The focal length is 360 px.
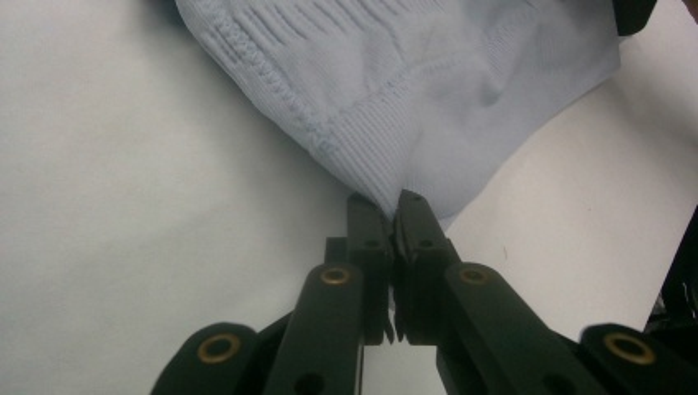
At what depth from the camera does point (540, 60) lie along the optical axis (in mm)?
206

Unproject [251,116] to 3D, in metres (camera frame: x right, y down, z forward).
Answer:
(-0.037, -0.031, 0.133)

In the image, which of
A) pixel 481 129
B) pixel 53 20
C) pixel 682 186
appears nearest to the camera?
pixel 53 20

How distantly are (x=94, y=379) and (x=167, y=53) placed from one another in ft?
0.349

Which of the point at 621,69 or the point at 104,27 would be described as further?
the point at 621,69

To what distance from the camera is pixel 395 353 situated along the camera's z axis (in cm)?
12.6

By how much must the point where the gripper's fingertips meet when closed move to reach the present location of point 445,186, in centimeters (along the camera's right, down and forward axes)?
(3.0, -1.2, 3.4)

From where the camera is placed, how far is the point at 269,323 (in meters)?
0.113

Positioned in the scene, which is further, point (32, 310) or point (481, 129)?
point (481, 129)

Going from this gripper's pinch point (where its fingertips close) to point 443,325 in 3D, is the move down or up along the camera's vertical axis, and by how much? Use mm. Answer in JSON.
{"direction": "down", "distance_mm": 20}

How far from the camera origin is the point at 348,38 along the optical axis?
0.138 m

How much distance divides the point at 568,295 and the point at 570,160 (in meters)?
0.077

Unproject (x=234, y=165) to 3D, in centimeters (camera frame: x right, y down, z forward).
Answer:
(-4.0, -1.1, 12.5)

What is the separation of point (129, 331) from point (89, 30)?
0.101 m

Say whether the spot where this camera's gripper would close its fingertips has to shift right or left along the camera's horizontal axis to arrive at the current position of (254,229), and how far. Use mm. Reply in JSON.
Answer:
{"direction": "left", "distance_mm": 42}

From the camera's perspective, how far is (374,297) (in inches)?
3.14

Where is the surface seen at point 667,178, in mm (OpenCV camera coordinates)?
(210, -13, 234)

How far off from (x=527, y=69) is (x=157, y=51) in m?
0.186

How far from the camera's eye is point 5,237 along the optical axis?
95 millimetres

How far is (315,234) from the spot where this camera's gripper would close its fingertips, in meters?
0.027

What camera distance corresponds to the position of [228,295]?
0.111 metres

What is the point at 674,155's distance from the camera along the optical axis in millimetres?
247

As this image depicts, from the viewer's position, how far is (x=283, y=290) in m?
0.118

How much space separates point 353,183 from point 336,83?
0.038 metres

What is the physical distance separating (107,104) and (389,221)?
0.098 meters

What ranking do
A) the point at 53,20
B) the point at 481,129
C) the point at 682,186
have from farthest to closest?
the point at 682,186 → the point at 481,129 → the point at 53,20

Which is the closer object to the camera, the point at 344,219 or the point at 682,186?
the point at 344,219
